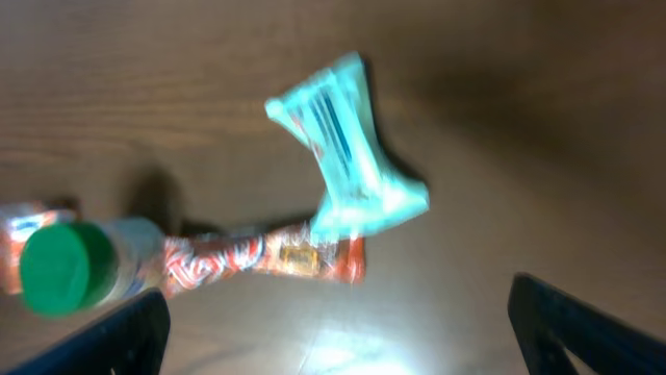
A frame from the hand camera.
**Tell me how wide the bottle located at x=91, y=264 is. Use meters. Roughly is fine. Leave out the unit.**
0.06

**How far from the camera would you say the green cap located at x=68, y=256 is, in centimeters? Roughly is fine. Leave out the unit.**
24

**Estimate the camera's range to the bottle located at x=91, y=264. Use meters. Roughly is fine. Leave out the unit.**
0.24

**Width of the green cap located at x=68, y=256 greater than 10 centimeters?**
No.

